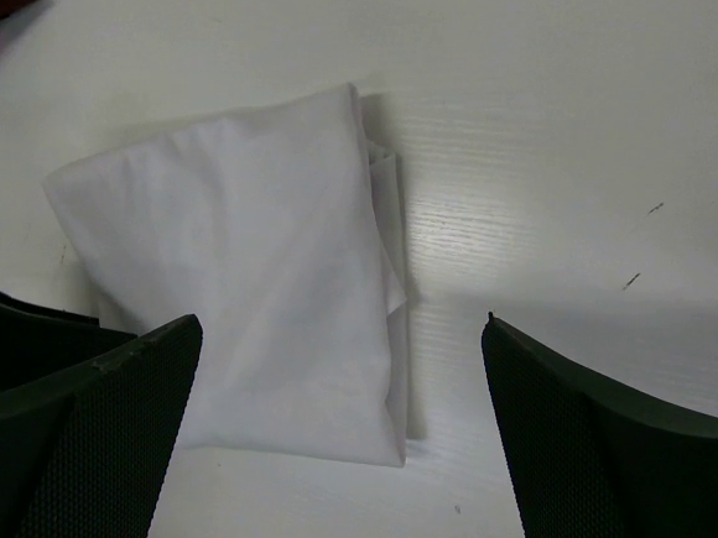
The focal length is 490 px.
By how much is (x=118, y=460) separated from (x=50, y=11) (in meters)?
0.46

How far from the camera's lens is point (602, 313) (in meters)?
0.24

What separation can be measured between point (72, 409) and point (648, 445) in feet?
0.30

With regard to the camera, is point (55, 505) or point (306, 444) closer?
point (55, 505)

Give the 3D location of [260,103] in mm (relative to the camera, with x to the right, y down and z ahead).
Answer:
(-66, -111, 322)

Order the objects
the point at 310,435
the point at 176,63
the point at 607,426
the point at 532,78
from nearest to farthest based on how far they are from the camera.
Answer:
the point at 607,426 → the point at 532,78 → the point at 310,435 → the point at 176,63

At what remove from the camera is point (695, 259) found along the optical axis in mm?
225

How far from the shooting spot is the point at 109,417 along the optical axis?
9.6 centimetres

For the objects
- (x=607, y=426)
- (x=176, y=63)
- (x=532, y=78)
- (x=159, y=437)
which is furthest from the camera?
(x=176, y=63)

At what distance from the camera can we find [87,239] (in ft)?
1.15

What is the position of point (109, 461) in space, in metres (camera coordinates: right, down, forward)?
(-0.050, 0.039, 0.096)

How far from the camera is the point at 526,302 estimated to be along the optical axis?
258mm

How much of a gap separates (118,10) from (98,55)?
3.9cm

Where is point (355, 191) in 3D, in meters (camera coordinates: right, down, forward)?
(-0.002, -0.043, 0.269)

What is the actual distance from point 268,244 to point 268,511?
0.19 meters

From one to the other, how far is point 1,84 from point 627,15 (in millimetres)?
507

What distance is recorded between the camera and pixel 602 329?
0.799 ft

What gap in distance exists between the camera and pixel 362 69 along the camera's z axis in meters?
0.29

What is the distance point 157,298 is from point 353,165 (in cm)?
17.3

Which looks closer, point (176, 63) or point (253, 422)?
point (253, 422)

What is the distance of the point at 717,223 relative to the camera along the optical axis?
221mm

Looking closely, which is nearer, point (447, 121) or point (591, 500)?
point (591, 500)

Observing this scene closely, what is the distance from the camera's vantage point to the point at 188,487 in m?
0.37
